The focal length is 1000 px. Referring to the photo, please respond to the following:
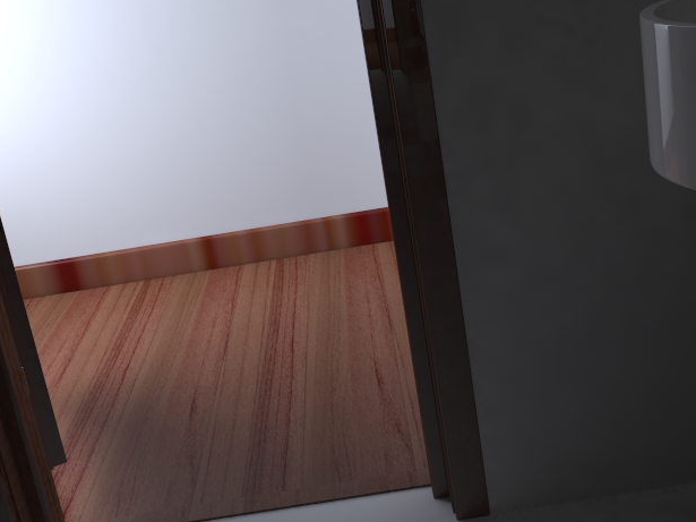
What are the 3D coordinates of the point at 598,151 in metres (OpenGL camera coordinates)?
(0.39, 0.17, -1.55)

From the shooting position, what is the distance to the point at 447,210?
1.57 m

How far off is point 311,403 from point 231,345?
454 mm

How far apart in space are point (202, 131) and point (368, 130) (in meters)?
0.52

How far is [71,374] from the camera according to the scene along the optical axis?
8.61ft

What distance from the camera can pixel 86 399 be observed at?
8.08 feet

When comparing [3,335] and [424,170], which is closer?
[424,170]

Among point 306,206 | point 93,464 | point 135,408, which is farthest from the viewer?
point 306,206

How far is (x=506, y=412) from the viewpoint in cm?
169

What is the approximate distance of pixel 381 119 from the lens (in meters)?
1.60

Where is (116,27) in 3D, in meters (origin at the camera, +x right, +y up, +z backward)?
(-0.70, 0.71, -3.01)

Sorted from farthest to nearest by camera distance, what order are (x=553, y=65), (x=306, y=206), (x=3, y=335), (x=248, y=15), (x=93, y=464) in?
(x=306, y=206), (x=248, y=15), (x=93, y=464), (x=3, y=335), (x=553, y=65)

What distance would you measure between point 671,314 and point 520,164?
0.36 m

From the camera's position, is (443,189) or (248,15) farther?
(248,15)

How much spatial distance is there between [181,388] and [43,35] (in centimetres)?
126

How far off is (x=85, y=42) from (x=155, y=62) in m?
0.22

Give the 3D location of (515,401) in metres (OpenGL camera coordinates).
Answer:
(0.28, -0.23, -1.69)

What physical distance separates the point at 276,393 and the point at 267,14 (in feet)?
4.12

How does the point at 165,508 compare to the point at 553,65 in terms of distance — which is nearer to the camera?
the point at 553,65

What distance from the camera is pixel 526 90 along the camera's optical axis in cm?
152

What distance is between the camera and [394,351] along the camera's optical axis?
2.44 metres

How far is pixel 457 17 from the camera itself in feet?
4.84

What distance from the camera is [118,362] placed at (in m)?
2.65
